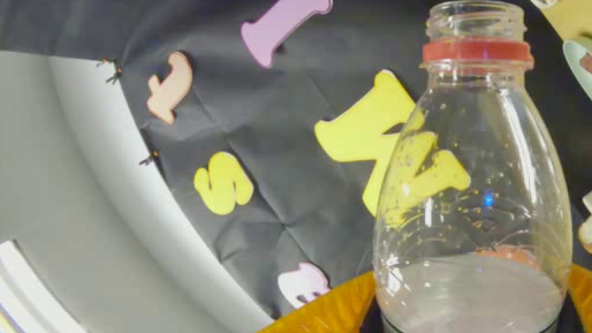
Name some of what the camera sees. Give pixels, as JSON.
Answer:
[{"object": "clear plastic bottle", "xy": [471, 231]}]

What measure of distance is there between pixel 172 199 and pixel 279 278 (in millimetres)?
624

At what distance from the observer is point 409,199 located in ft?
0.31

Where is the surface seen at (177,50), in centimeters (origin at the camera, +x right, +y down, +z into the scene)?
(-43.9, -41.3, 120.7)

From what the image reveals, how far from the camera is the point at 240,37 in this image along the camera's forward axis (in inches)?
40.84

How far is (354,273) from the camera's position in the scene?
3.600ft

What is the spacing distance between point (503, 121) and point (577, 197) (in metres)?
0.79

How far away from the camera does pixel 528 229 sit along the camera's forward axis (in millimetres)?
81

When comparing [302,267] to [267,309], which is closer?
[302,267]

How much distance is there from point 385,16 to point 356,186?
19.29 inches

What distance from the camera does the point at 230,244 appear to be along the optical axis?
1375mm

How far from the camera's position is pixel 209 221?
1.41m

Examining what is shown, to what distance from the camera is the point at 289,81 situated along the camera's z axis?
99.0 cm

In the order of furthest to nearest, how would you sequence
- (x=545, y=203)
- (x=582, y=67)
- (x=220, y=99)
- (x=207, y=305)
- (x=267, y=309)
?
(x=207, y=305) → (x=267, y=309) → (x=220, y=99) → (x=582, y=67) → (x=545, y=203)

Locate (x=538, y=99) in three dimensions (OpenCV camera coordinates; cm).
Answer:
(48.3, -15.2, 63.5)

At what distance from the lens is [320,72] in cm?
92.3

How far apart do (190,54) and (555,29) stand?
1063mm

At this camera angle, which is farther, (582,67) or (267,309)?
(267,309)
